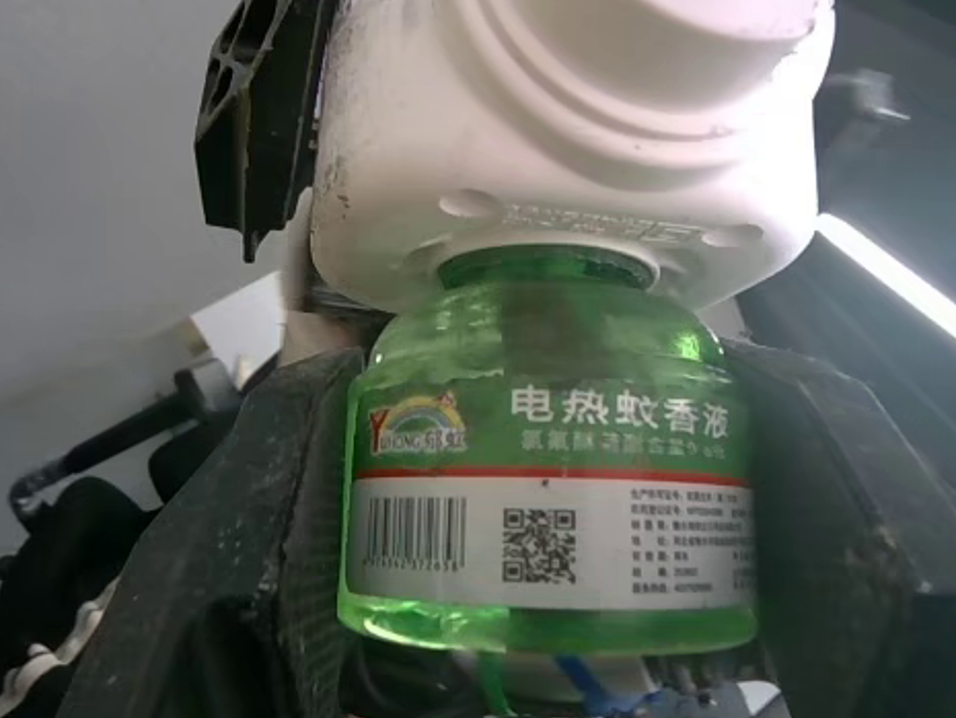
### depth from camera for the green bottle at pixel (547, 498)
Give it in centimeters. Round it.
7 centimeters

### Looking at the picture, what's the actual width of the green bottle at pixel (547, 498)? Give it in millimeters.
39 millimeters

